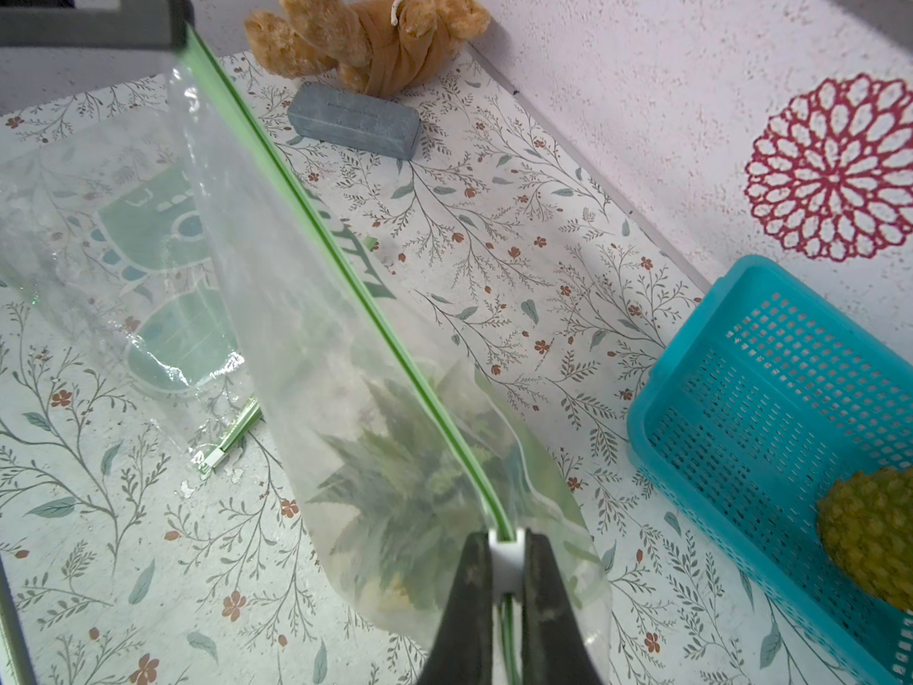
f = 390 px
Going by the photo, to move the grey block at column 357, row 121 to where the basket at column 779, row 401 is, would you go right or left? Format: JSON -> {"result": "right"}
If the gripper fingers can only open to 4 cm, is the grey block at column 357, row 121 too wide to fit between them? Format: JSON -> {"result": true}
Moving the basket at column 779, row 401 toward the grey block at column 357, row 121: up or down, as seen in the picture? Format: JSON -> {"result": "up"}
